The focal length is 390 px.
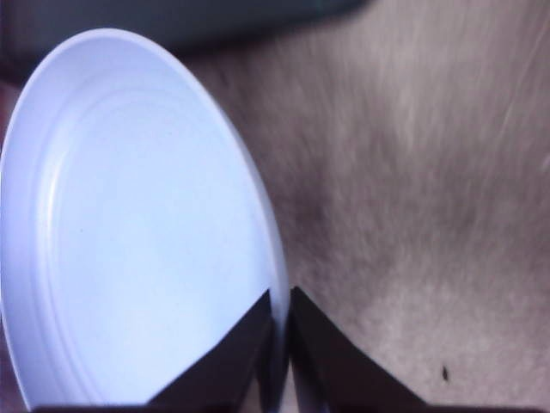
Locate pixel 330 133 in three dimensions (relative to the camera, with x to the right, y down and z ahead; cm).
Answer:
(2.2, -3.2, 17.6)

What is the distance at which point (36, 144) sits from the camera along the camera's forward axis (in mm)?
197

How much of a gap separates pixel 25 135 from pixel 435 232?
19.8cm

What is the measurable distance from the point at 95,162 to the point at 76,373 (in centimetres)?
10.8

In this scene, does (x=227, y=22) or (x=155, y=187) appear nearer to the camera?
(x=155, y=187)

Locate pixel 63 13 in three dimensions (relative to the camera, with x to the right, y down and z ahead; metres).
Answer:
(-0.138, -0.121, 0.246)

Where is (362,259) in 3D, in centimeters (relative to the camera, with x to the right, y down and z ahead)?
(3.5, 2.3, 16.9)

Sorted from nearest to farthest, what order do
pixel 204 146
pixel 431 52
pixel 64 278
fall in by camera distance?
1. pixel 204 146
2. pixel 431 52
3. pixel 64 278

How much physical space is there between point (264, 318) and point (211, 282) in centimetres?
5.1

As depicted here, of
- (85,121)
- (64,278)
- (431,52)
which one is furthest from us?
(64,278)

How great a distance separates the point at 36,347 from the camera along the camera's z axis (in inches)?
8.12

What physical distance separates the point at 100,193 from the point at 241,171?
11.9cm

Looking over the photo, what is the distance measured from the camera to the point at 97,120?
17.8 cm

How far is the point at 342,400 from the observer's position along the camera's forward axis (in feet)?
0.218

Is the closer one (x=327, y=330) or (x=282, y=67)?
(x=327, y=330)

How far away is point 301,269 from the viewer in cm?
18.0

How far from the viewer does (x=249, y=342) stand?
3.41 inches

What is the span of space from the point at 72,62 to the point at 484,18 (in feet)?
0.543

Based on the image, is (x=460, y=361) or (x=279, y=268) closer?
(x=279, y=268)

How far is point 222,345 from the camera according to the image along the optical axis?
0.085 m

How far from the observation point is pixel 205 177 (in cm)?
14.0

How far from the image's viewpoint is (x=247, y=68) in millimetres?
194

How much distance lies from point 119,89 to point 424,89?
12.5 cm
